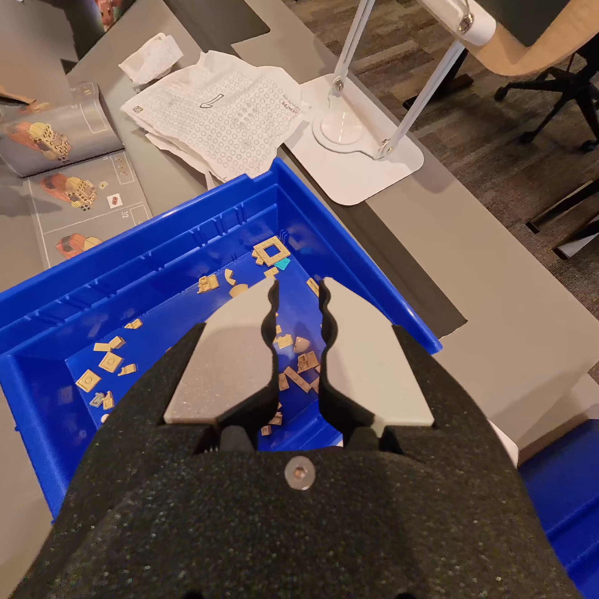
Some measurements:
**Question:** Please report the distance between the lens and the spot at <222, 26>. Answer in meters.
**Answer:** 0.438 meters

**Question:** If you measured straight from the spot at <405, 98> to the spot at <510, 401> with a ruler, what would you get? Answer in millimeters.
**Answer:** 1989 millimeters

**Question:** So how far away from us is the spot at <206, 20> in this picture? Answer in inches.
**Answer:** 17.3 inches

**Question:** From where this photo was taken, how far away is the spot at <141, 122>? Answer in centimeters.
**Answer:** 34.5 centimeters

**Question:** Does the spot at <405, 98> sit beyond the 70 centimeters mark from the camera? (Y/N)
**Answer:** Y

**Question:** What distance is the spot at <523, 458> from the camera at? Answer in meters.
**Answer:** 0.315 meters

